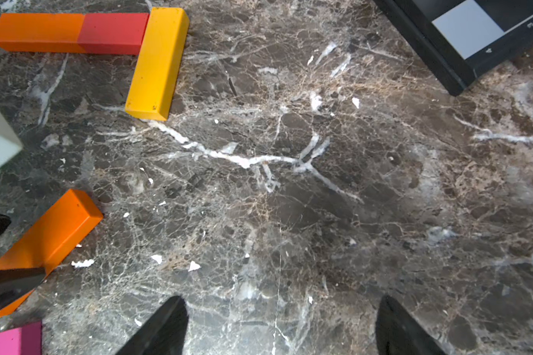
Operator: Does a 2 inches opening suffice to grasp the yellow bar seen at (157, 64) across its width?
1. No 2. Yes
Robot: 2
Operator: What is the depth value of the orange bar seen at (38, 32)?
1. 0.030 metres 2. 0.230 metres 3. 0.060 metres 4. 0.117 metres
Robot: 2
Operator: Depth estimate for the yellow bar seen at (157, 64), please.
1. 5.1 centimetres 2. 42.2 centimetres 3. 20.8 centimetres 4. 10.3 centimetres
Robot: 3
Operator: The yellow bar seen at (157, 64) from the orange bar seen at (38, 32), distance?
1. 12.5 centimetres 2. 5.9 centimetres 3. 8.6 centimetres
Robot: 1
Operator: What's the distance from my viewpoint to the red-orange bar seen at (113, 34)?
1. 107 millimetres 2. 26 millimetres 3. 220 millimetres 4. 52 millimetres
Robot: 3
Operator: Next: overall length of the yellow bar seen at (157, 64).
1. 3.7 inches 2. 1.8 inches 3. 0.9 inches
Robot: 1
